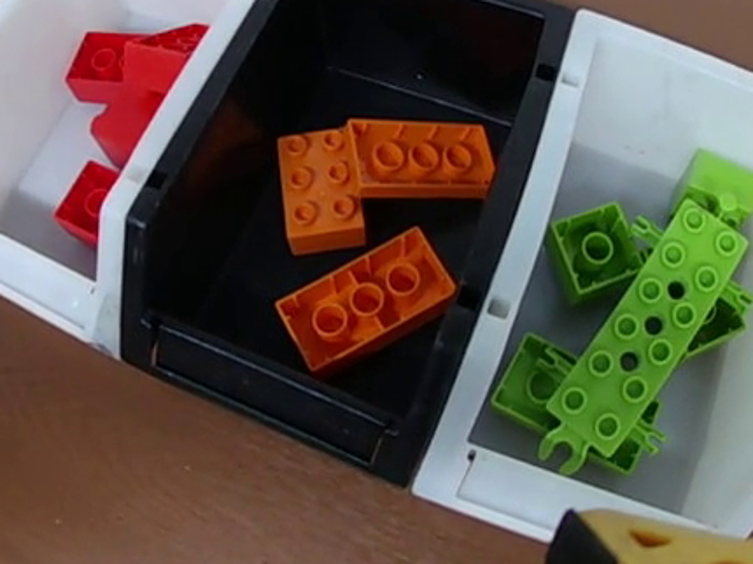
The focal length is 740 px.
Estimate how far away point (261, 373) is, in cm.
25.1
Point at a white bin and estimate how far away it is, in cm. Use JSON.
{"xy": [641, 100], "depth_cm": 26.7}
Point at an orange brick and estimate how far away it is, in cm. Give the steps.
Position in the image: (324, 218)
Edge pixels: (313, 133), (328, 250)
Apparent span = √((328 − 313)² + (250 − 133)²) = 118 px
Physical span ≈ 4.9 cm
Distance from the camera = focal length × physical span ÷ apparent span = 740 × 4.9 ÷ 118 = 30.7 cm
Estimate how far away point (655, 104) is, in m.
0.264
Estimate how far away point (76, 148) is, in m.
0.360
